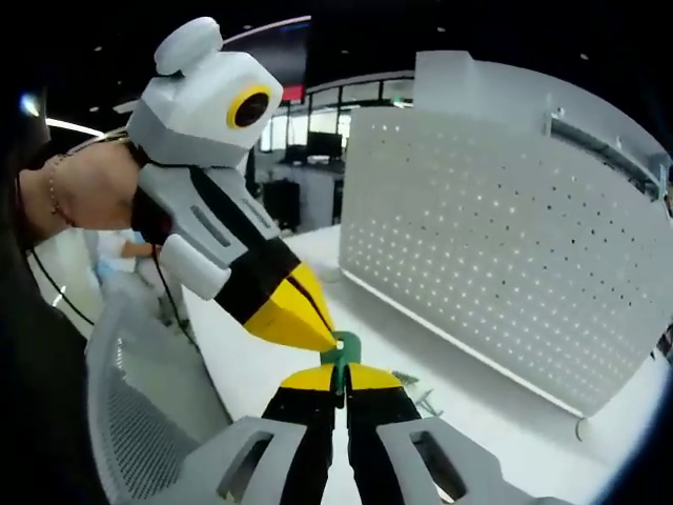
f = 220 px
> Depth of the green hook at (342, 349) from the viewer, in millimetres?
125 mm.
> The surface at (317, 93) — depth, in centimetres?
400.1 cm.
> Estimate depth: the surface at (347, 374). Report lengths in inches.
4.0 in.
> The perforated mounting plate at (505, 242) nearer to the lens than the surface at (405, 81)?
Yes.
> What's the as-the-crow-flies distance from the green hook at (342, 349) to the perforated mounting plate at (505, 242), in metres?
0.272 m.
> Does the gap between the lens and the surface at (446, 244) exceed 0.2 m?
Yes.
